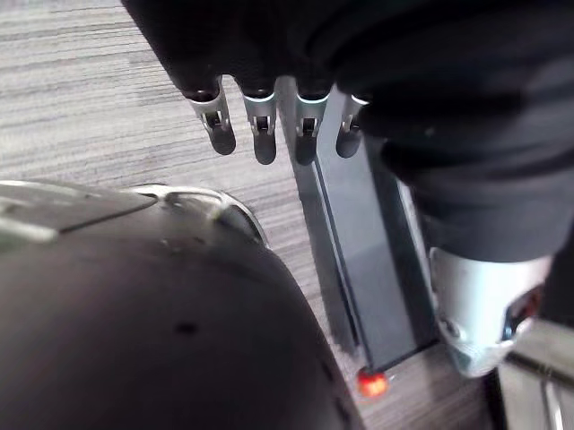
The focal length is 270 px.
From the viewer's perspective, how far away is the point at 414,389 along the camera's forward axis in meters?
0.684

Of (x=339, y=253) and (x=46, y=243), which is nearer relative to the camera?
(x=46, y=243)

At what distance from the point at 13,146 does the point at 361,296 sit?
2.147 ft

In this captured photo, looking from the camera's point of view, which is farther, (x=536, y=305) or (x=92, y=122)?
(x=92, y=122)

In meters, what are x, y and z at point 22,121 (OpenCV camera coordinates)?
(-0.468, -0.175, 0.462)

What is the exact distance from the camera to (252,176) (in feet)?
1.875

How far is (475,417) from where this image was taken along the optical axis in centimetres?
74.5

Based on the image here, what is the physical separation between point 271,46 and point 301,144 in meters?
0.087

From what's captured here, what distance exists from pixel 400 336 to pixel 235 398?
0.514 metres

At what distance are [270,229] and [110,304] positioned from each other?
0.493 metres

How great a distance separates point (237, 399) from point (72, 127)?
60.2cm

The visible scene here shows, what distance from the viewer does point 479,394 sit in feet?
2.460

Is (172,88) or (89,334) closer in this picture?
(89,334)

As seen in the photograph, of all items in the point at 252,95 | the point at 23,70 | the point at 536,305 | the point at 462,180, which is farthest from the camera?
the point at 23,70

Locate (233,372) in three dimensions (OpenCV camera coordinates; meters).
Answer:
(-0.018, 0.043, 0.078)

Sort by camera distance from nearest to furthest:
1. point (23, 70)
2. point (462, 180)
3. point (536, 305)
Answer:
point (462, 180), point (536, 305), point (23, 70)

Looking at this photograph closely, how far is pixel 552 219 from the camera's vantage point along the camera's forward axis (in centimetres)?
6.3

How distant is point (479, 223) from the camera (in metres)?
0.068

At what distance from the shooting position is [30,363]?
0.063 metres

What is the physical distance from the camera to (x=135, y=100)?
513 millimetres

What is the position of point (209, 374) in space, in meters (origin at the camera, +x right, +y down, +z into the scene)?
(-0.023, 0.041, 0.074)

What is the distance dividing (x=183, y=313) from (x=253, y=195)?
1.607ft

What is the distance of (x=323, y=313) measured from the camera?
60.8 cm
